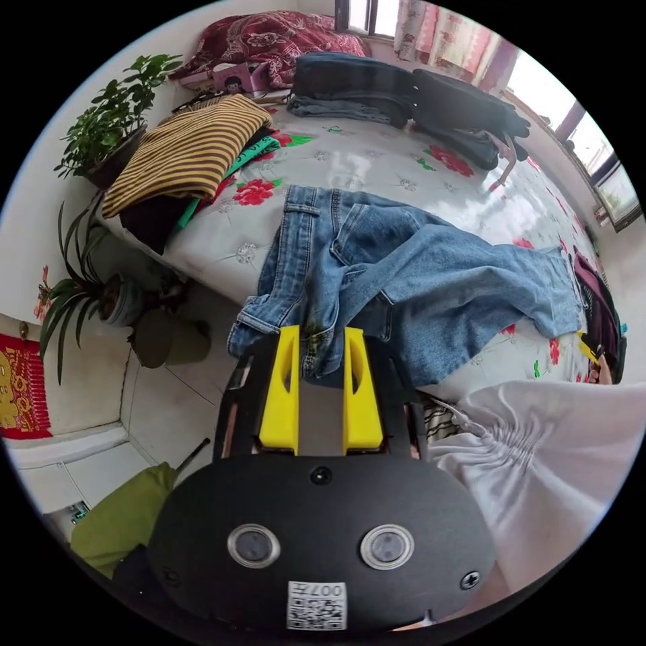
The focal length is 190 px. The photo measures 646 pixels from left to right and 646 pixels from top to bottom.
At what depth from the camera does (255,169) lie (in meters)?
0.326

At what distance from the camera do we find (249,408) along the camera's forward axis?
7.0cm

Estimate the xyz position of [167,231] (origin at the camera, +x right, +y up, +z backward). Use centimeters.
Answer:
(-30.8, 18.9, -26.3)

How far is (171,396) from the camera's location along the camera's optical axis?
1.072 metres

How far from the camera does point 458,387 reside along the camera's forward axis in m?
0.261

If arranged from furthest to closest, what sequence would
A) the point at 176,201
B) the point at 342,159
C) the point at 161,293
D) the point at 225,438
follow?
the point at 161,293, the point at 342,159, the point at 176,201, the point at 225,438

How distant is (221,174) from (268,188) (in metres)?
0.106

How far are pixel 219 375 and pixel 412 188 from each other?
1348 millimetres

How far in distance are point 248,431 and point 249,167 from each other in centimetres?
51.4

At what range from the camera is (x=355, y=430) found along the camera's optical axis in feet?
0.214

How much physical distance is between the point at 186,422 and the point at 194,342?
0.643 meters

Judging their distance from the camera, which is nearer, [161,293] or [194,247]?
[194,247]

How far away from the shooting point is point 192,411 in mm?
1065

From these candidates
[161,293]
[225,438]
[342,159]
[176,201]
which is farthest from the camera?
[161,293]

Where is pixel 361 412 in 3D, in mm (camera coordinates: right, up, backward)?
(15, -34, -72)

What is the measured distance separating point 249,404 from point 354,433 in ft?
0.145

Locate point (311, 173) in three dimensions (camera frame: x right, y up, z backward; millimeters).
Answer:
(-28, 329, -323)

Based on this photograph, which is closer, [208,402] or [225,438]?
[225,438]

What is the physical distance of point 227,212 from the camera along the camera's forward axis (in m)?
0.296

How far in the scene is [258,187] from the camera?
0.314 metres

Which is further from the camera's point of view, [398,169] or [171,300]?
[171,300]

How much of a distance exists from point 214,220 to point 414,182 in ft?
1.450

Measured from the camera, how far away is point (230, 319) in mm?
1179
